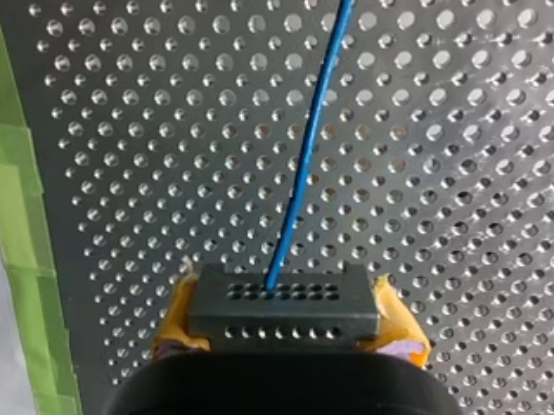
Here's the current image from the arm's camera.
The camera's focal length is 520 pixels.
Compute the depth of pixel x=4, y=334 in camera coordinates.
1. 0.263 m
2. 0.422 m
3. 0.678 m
2
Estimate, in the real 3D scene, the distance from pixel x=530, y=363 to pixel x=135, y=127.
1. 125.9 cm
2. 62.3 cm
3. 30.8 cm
3
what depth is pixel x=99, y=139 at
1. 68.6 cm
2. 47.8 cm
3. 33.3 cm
3
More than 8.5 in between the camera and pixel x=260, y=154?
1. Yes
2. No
1
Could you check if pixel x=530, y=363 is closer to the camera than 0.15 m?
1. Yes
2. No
2
